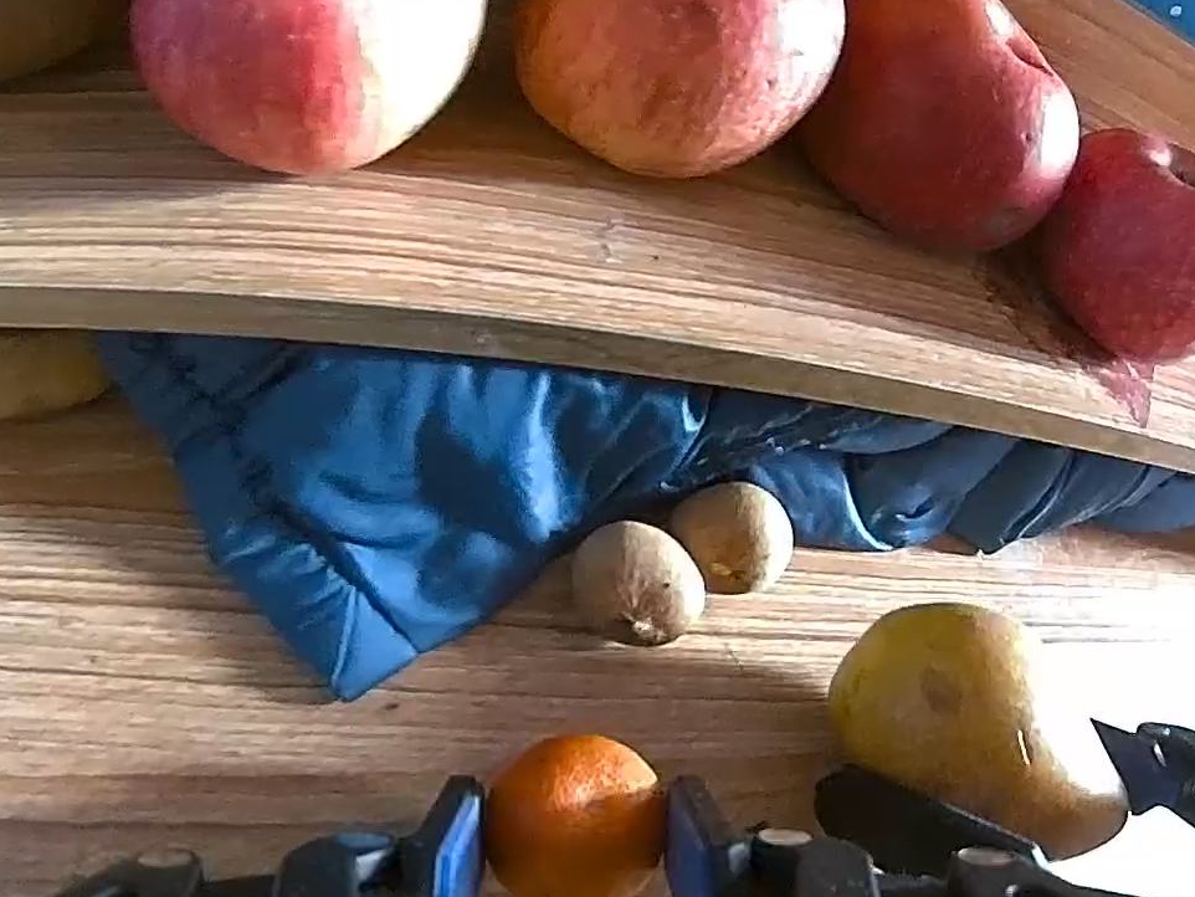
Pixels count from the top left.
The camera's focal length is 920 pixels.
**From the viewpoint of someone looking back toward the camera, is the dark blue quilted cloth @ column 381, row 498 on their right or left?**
right

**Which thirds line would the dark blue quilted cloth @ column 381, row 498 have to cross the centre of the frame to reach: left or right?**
right

